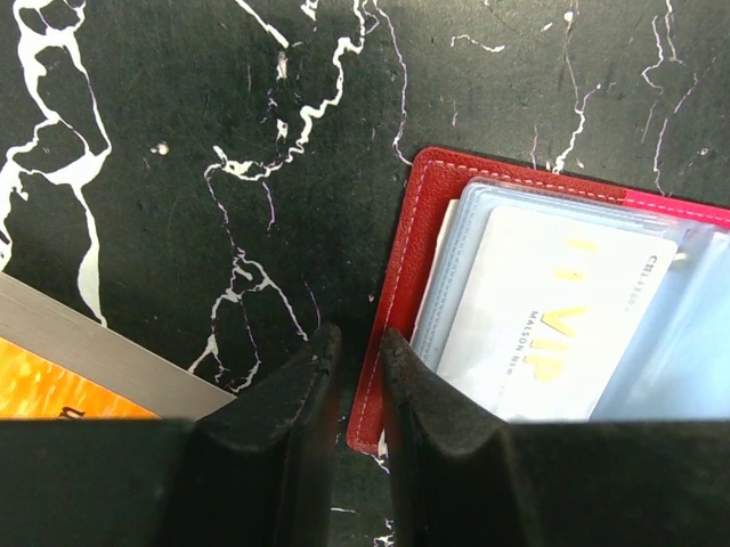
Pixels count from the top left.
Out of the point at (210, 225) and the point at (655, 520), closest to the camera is the point at (655, 520).
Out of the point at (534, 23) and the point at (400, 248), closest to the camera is the point at (534, 23).
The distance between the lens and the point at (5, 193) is 0.133 metres.
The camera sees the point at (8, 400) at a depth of 0.136 metres.
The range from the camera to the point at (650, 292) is 0.136 metres.
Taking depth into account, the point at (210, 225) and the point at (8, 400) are 0.075 metres apart.
